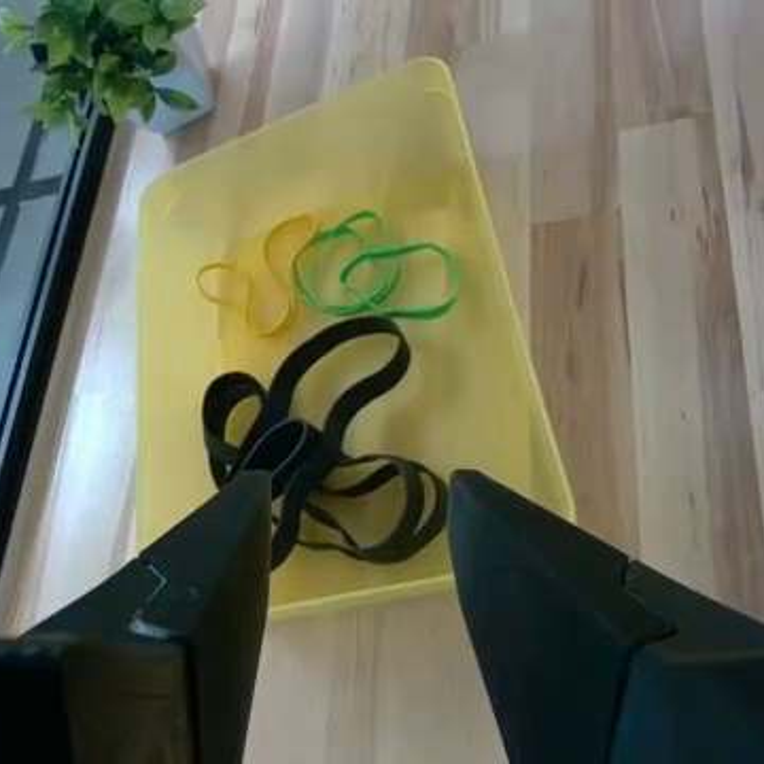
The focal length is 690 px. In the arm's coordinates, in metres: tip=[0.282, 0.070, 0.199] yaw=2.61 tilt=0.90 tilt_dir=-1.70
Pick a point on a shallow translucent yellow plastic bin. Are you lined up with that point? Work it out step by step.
Shallow translucent yellow plastic bin: pixel (370, 151)
Spot straight below the gripper: (567, 638)
Offset right in the picture ≈ -0.062 m
Offset up in the picture ≈ 0.262 m
Picture right, in the arm's axes = (cos(yaw), sin(yaw)) = (cos(2.61), sin(2.61)) = (-0.862, 0.507)
Picture up, in the arm's axes = (-sin(yaw), cos(yaw)) = (-0.507, -0.862)
Move = offset right × picture right + offset up × picture up = -0.062 × (-0.862, 0.507) + 0.262 × (-0.507, -0.862) = (-0.079, -0.257) m
Target = tip + move = (0.282, 0.070) + (-0.079, -0.257) = (0.203, -0.187) m
Distance to move = √((-0.079)² + (-0.257)²) = 0.269 m
Lined up (within 0.02 m)? 0.269 ≥ 0.02, so no
